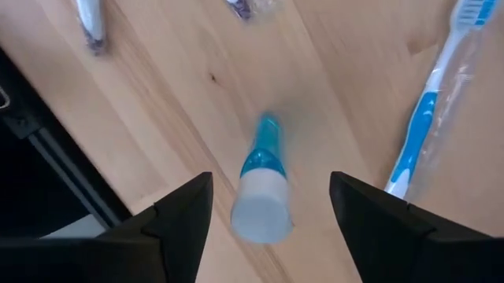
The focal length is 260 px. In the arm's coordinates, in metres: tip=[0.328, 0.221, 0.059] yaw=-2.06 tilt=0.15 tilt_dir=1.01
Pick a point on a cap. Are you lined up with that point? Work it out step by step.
Cap: at (262, 212)
Going straight down, the gripper lands at: (275, 183)
Gap right in the image ≈ -0.003 m
Gap up in the image ≈ -0.001 m
Image right, in the arm's axes = (cos(yaw), sin(yaw)) = (cos(-2.06), sin(-2.06)) = (-0.470, -0.883)
Image up, in the arm's axes = (-sin(yaw), cos(yaw)) = (0.883, -0.470)
Move = gap right × image right + gap up × image up = -0.003 × (-0.470, -0.883) + (-0.001) × (0.883, -0.470) = (0.001, 0.003) m
Target = tip + move = (0.328, 0.221) + (0.001, 0.003) = (0.329, 0.224) m
Length of the move = √(0.001² + 0.003²) = 0.003 m
Lined up (within 0.02 m)? 0.003 < 0.02, so yes
